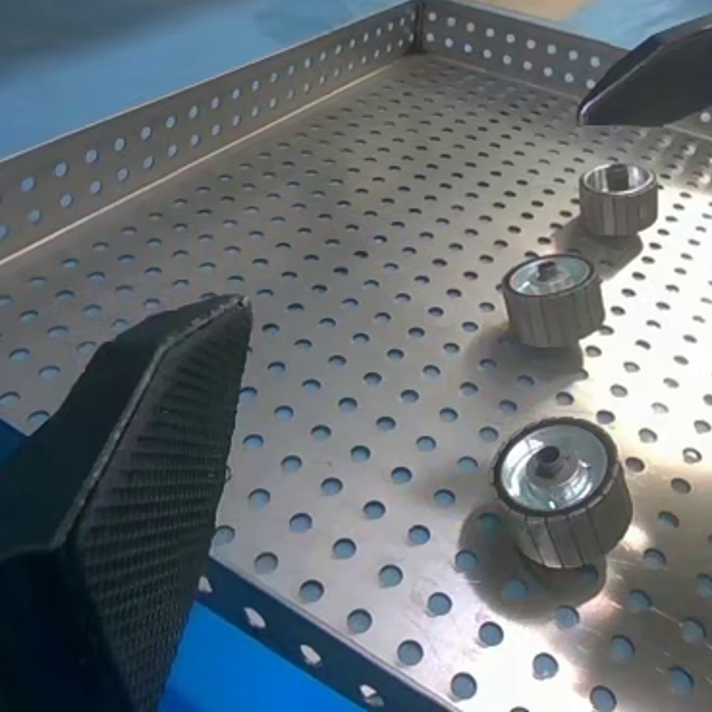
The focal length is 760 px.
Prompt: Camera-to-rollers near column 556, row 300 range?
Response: About 0.260 meters

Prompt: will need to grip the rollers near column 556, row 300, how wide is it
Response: About 0.033 meters

